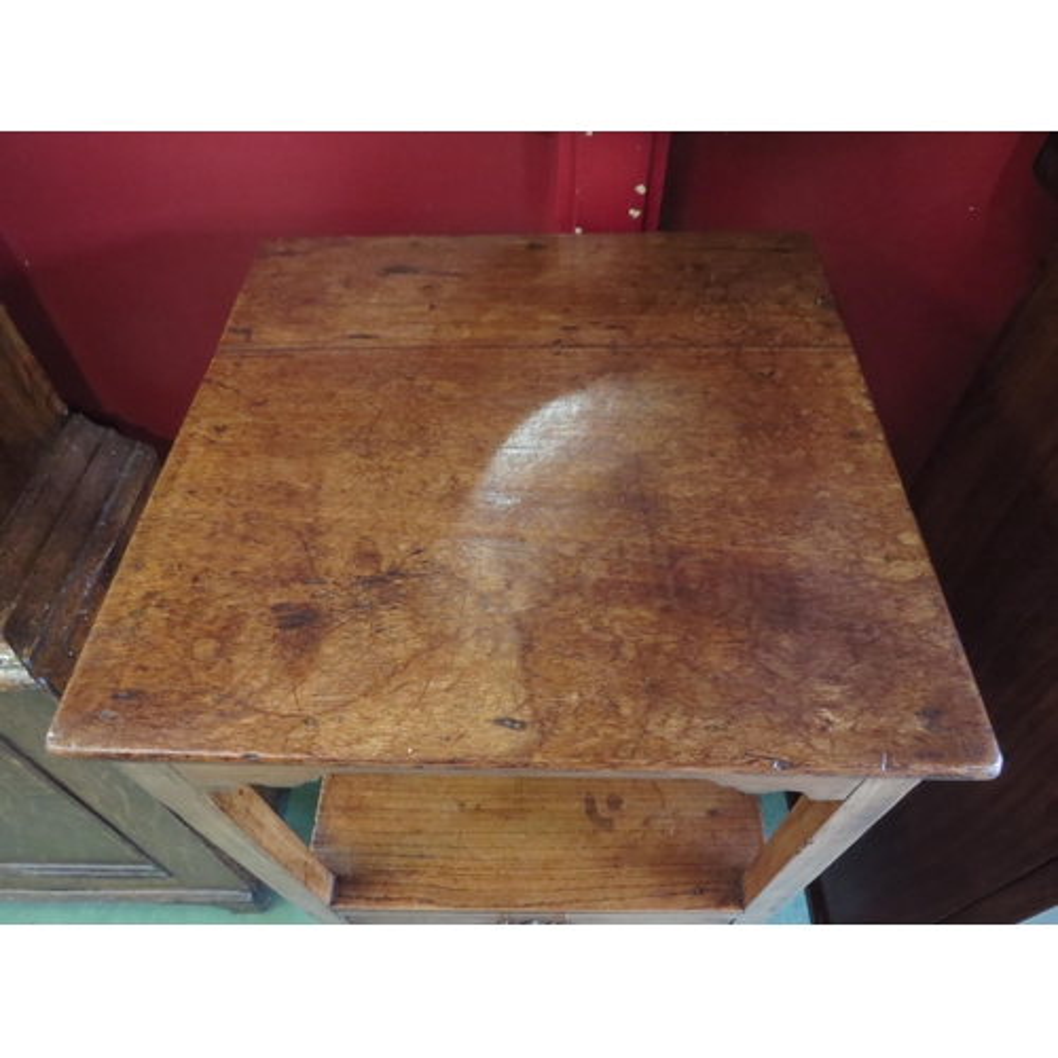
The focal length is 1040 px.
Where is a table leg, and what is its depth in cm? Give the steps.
Position in the image: (246, 836)
Edge pixels: (123, 764), (341, 919)
Apparent span = sqrt((341 - 123)^2 + (919 - 764)^2) = 267 px
Actual span ≈ 18.2 cm
Depth = focal length * actual span / apparent span = 1040 * 18.2 / 267 = 70.9 cm
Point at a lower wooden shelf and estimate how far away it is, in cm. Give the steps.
Position in the image: (536, 849)
Edge pixels: (316, 845), (756, 853)
Apparent span = sqrt((756 - 316)^2 + (853 - 845)^2) = 440 px
Actual span ≈ 35.6 cm
Depth = focal length * actual span / apparent span = 1040 * 35.6 / 440 = 84.1 cm
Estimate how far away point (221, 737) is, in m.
0.55
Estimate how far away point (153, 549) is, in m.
0.61
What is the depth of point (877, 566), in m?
0.59
